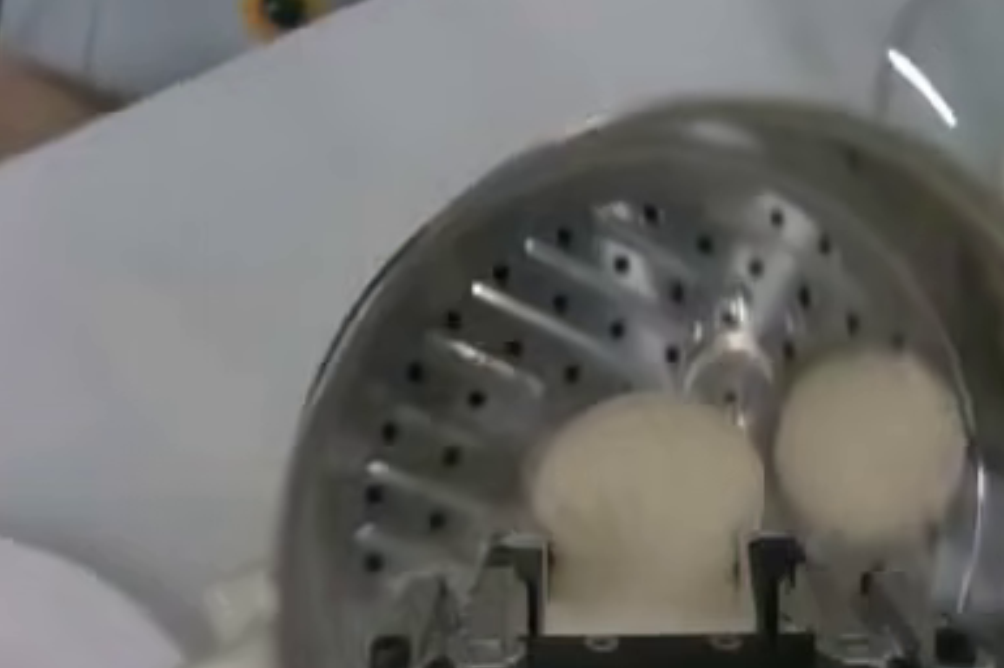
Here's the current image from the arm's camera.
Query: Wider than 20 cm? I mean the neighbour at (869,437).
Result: no
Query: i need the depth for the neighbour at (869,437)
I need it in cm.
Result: 31.8
